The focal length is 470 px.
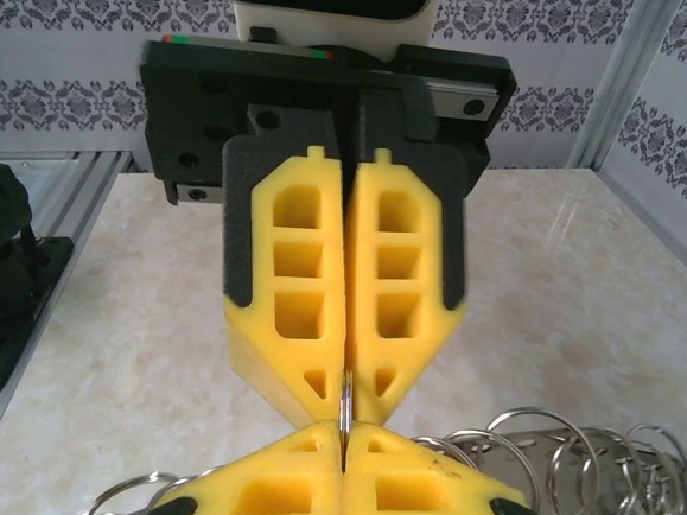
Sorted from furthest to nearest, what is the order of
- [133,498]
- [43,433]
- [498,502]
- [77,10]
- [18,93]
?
[18,93], [77,10], [43,433], [133,498], [498,502]

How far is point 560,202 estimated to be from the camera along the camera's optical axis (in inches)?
25.65

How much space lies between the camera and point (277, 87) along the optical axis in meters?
0.114

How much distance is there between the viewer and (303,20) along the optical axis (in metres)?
0.125

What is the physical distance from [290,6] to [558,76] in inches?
27.38

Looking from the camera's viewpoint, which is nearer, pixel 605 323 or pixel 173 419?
pixel 173 419

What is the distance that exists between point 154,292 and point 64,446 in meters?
0.170

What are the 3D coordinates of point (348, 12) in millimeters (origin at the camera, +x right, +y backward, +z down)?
(1, -121, -63)

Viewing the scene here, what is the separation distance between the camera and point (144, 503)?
31.8 centimetres

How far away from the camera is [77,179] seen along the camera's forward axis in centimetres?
62.9

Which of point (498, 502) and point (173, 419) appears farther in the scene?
point (173, 419)

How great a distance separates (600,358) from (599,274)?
0.436ft

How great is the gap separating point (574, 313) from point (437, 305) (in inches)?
17.40

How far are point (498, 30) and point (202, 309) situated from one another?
1.762ft

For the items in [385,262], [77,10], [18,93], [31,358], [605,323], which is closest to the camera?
[385,262]

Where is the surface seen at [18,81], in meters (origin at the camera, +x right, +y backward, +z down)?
(-0.429, -0.616, -0.232)

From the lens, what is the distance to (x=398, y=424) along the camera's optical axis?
0.376 metres

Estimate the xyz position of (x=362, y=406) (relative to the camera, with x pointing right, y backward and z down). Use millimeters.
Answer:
(4, -97, 31)

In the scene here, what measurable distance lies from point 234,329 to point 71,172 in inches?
26.14

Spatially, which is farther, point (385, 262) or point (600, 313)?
point (600, 313)

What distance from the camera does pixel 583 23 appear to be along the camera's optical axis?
0.650 metres

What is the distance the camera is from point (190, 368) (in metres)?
0.407

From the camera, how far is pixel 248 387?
395mm
